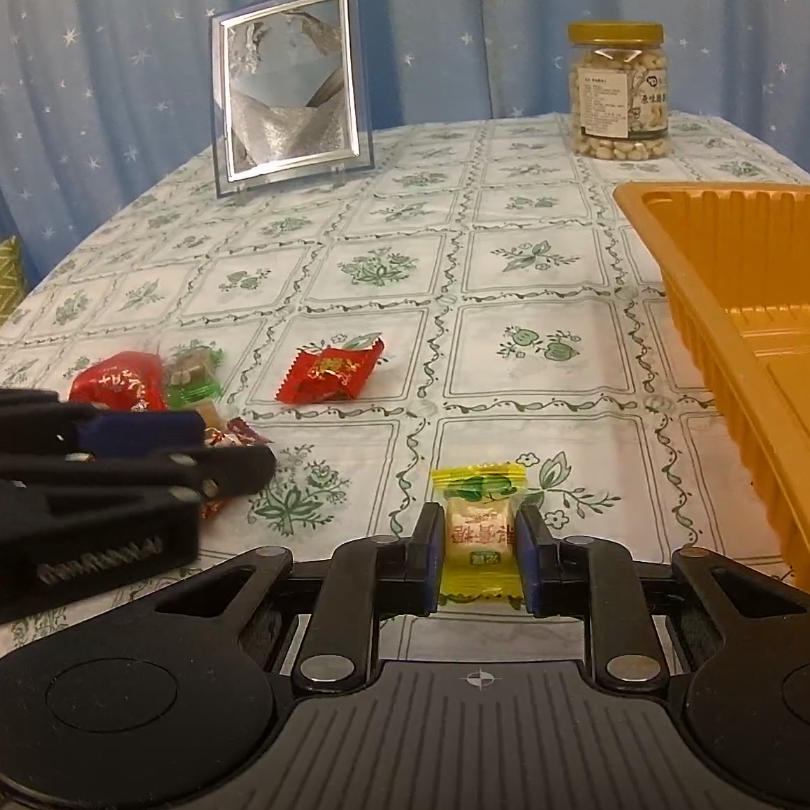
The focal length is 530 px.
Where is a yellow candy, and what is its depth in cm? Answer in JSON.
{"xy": [481, 533], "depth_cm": 12.9}
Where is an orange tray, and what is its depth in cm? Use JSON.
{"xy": [713, 342], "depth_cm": 14.2}
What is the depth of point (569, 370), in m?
0.23
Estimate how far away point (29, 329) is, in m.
0.35
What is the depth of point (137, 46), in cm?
59.1
